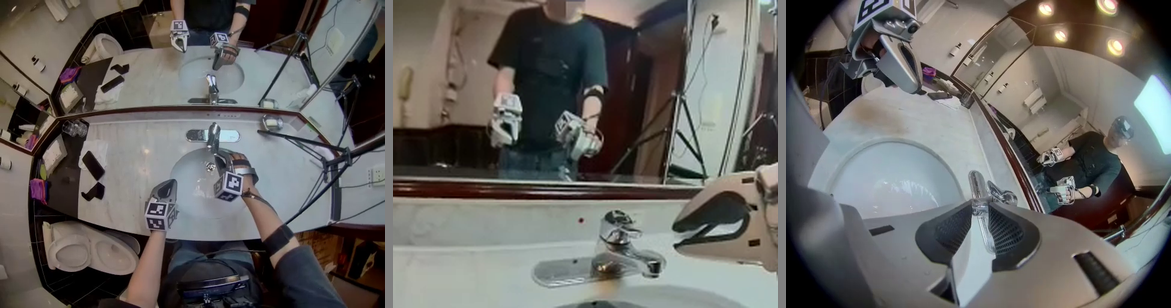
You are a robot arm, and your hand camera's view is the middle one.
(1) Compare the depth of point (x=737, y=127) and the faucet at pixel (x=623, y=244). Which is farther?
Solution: point (x=737, y=127)
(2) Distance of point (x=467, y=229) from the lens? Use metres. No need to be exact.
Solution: 0.37
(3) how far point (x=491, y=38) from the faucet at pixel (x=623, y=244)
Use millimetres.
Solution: 2157
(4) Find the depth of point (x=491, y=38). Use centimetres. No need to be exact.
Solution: 190
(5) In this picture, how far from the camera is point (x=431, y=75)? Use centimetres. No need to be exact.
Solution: 145
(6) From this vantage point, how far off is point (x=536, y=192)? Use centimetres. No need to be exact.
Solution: 40
